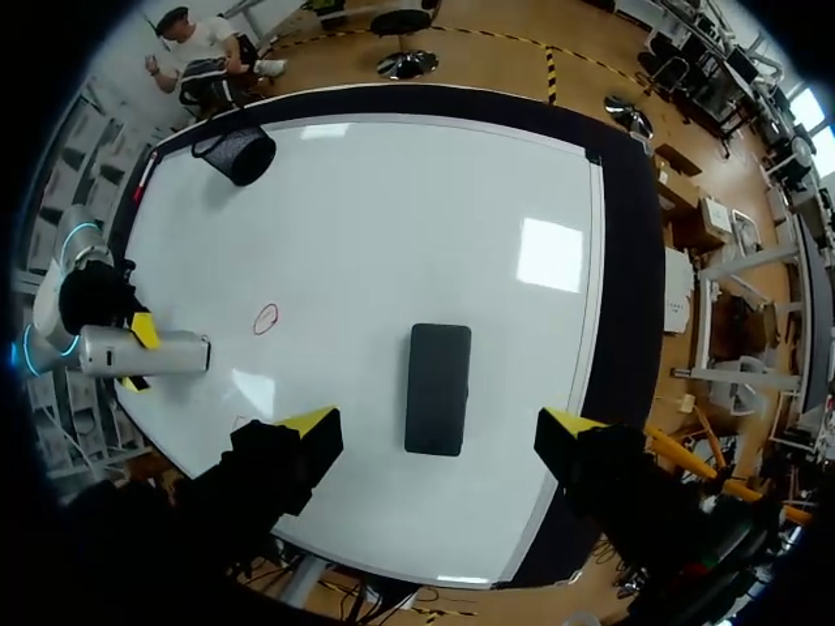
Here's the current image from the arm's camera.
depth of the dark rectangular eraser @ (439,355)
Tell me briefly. Somewhere near 21.8 centimeters.
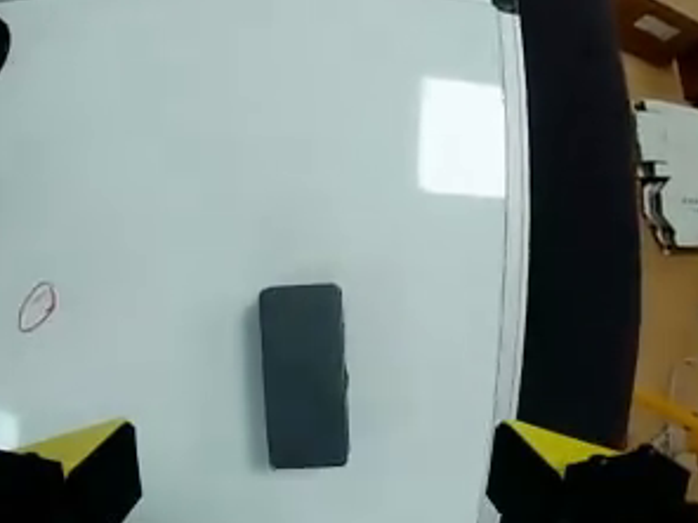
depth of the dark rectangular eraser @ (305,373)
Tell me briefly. Somewhere near 28.4 centimeters.
